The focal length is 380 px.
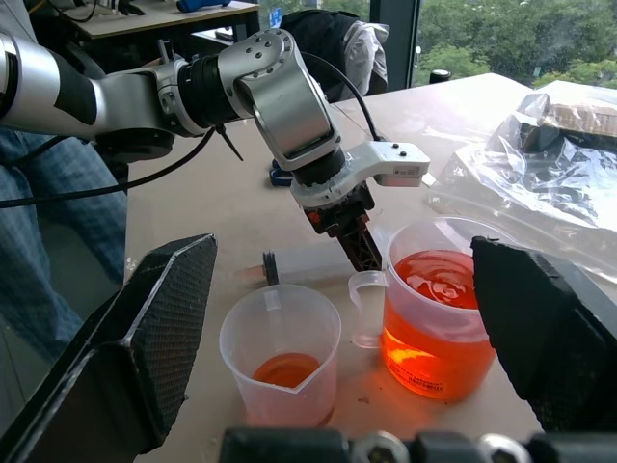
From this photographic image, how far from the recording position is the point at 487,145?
0.472 meters

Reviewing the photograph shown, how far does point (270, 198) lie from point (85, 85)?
0.796 feet

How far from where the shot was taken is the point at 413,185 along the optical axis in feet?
1.017

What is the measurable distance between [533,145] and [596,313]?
458 millimetres

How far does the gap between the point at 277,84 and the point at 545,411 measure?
0.820ft

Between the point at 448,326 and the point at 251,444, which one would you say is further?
the point at 448,326

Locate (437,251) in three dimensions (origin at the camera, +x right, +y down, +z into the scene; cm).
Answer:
(9.8, 1.3, 28.3)

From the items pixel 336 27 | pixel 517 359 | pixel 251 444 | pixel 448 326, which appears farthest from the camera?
pixel 336 27

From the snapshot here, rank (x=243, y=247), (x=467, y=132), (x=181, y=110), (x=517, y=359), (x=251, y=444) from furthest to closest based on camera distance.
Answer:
(x=467, y=132)
(x=243, y=247)
(x=181, y=110)
(x=517, y=359)
(x=251, y=444)

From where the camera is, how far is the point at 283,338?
0.284 metres

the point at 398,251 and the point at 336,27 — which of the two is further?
the point at 336,27

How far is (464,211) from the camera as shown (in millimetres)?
432

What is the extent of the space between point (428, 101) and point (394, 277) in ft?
1.874

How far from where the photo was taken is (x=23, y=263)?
0.712m

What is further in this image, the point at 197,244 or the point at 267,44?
the point at 267,44

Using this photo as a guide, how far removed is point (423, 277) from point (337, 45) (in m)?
0.767

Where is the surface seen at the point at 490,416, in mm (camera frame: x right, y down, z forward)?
(129, 126, 264)

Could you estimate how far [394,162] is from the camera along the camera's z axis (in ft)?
0.952

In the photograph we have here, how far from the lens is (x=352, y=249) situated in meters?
0.330

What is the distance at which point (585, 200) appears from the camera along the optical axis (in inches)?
14.99

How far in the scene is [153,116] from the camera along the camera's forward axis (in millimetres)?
314

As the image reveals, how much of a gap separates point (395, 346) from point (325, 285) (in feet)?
0.371

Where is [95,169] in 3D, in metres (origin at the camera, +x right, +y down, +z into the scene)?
(-0.416, -0.130, 0.765)
